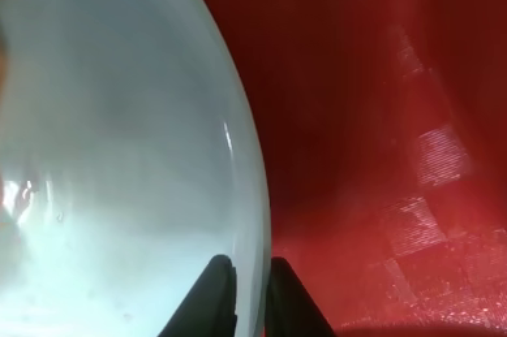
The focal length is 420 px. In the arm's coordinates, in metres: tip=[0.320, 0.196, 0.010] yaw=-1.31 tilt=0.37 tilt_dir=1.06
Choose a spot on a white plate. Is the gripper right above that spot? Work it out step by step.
White plate: at (127, 134)
Where the gripper would land: (257, 255)
Error right in the picture ≈ -0.037 m
Error up in the picture ≈ 0.028 m
Picture right, in the arm's axes = (cos(yaw), sin(yaw)) = (cos(-1.31), sin(-1.31)) = (0.258, -0.966)
Picture up, in the arm's axes = (-sin(yaw), cos(yaw)) = (0.966, 0.258)
Move = error right * picture right + error up * picture up = -0.037 * (0.258, -0.966) + 0.028 * (0.966, 0.258) = (0.018, 0.043) m
Target = tip + move = (0.320, 0.196) + (0.018, 0.043) = (0.338, 0.239) m
Length of the move = sqrt(0.018^2 + 0.043^2) = 0.047 m
Lined up (within 0.02 m)? 0.047 >= 0.02, so no
